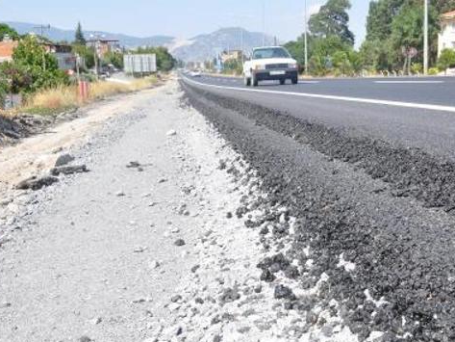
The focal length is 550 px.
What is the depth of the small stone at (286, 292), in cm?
279.5
